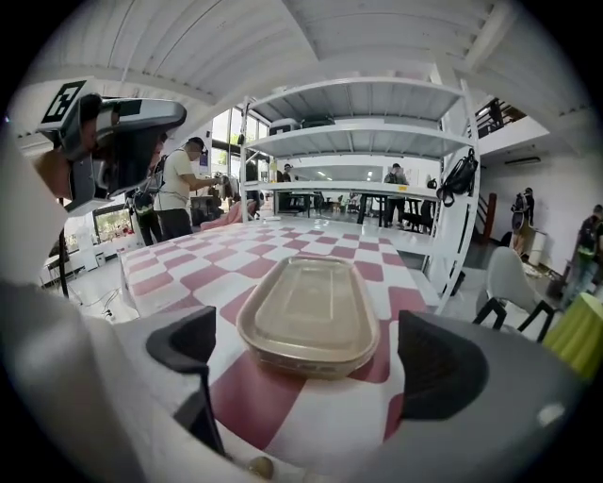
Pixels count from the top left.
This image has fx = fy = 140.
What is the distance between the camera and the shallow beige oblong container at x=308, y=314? The shallow beige oblong container at x=308, y=314 appears at a camera distance of 15.8 centimetres.
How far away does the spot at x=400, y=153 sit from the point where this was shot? The range from the camera to the spot at x=400, y=153 is 123.8 centimetres.
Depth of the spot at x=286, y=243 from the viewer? Seen from the camera, the spot at x=286, y=243 lies at a depth of 45.0 centimetres.
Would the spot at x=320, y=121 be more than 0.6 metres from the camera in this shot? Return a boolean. true
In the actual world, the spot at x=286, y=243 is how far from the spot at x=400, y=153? The vector from the spot at x=286, y=243 to the spot at x=400, y=153 has a length of 170.5 centimetres.
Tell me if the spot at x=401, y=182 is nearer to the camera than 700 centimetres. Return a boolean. true
